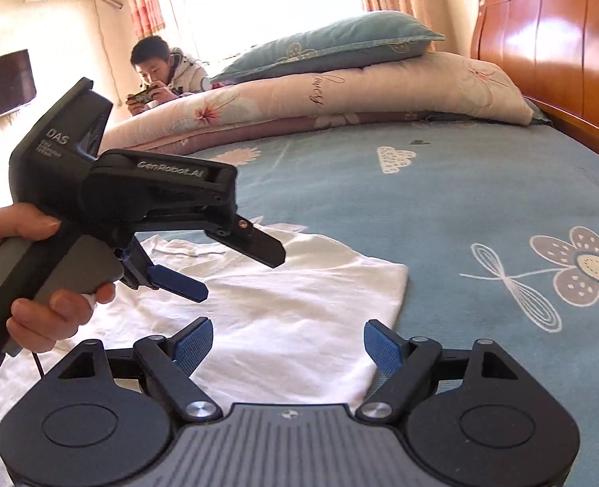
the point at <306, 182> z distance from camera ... 0.462 metres
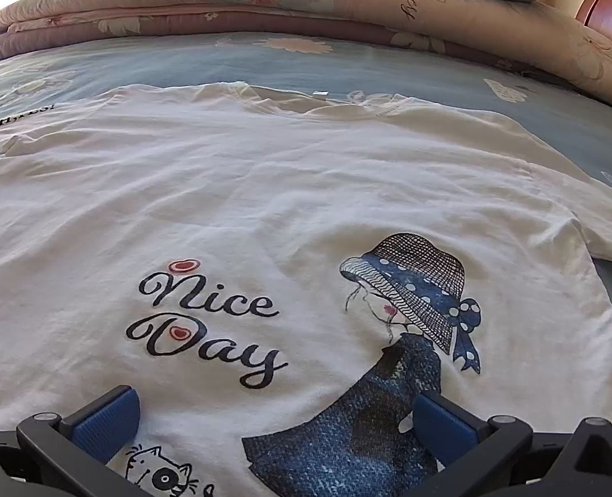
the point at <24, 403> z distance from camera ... 0.130 metres
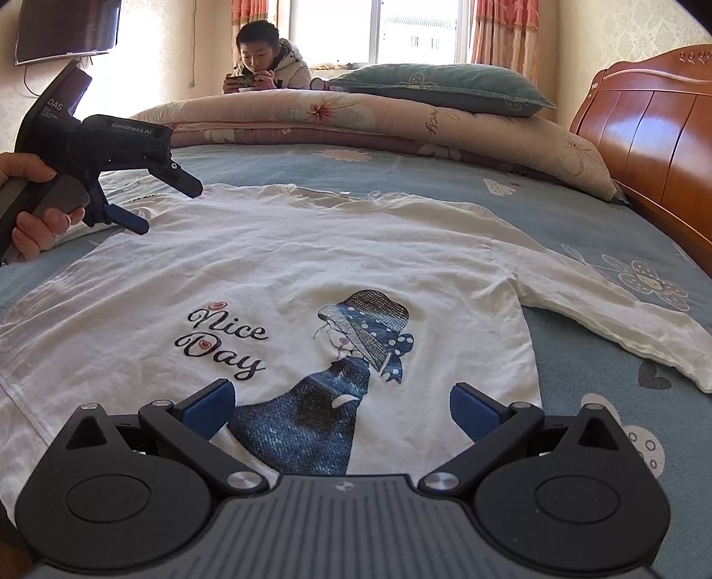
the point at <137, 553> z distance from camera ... 0.030 metres
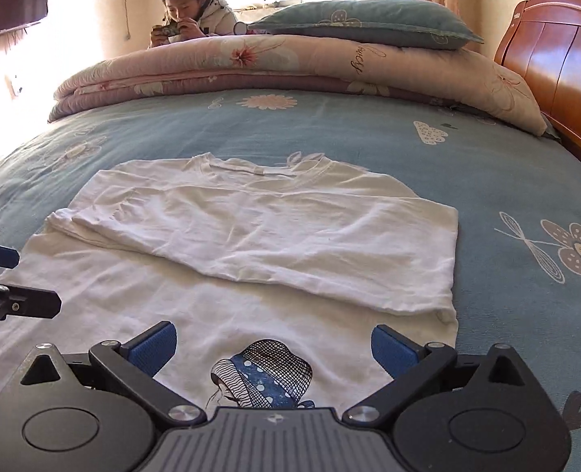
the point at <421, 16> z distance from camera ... 0.640 metres
